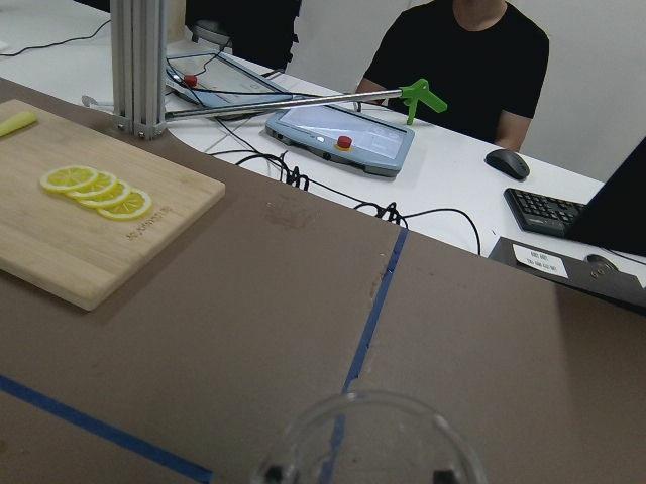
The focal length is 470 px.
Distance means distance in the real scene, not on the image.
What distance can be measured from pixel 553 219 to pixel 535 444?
629 mm

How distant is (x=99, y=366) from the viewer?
14.94 inches

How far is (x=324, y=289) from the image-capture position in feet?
1.67

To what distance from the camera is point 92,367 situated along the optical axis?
377 mm

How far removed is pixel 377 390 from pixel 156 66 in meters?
0.47

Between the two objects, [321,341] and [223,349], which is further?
[321,341]

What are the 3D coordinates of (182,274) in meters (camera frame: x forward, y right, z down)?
(0.478, -0.145, 0.035)

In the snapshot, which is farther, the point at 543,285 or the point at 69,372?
the point at 543,285

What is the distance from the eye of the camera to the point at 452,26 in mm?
1287

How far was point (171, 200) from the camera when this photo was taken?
21.24 inches

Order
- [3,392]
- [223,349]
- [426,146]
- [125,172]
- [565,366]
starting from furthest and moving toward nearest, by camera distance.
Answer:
[426,146], [125,172], [565,366], [223,349], [3,392]

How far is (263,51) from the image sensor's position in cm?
140.0

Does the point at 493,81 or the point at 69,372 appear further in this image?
the point at 493,81

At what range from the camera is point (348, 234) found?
0.60 m

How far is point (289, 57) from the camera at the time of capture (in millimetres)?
1463

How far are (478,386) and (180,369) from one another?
27.9cm

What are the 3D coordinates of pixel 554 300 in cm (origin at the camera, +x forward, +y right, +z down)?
(58.4, 28.8, 7.6)

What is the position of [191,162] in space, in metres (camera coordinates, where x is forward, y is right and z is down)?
(0.631, -0.180, -0.105)

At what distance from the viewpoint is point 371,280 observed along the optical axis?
53.8cm

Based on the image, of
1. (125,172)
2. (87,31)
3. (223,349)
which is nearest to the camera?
(223,349)

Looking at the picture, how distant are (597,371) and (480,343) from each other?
0.13 metres

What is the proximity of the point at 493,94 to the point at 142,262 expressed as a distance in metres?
1.14

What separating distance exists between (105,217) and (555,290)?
0.55 metres
